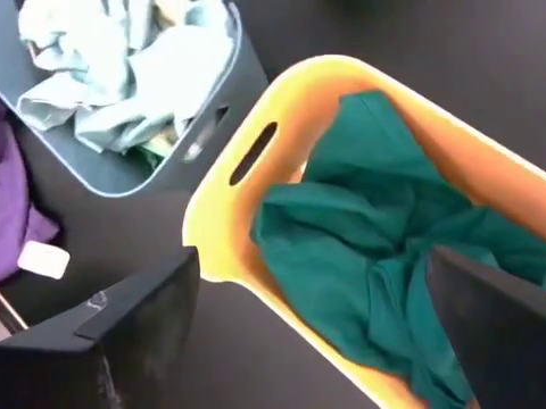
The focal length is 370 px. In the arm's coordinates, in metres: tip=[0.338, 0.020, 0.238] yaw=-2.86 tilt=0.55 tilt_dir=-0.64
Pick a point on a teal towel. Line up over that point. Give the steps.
Teal towel: at (362, 267)
Where the gripper would land: (388, 244)
Error right in the picture ≈ -0.019 m
Error up in the picture ≈ -0.018 m
Picture right, in the arm's axes = (cos(yaw), sin(yaw)) = (cos(-2.86), sin(-2.86)) = (-0.961, -0.278)
Picture up, in the arm's axes = (-sin(yaw), cos(yaw)) = (0.278, -0.961)
Move = error right × picture right + error up × picture up = -0.019 × (-0.961, -0.278) + (-0.018) × (0.278, -0.961) = (0.013, 0.023) m
Target = tip + move = (0.338, 0.020) + (0.013, 0.023) = (0.351, 0.043) m
Distance to move = √(0.013² + 0.023²) = 0.026 m
Lined up to begin with (within 0.02 m)? 0.026 ≥ 0.02, so no
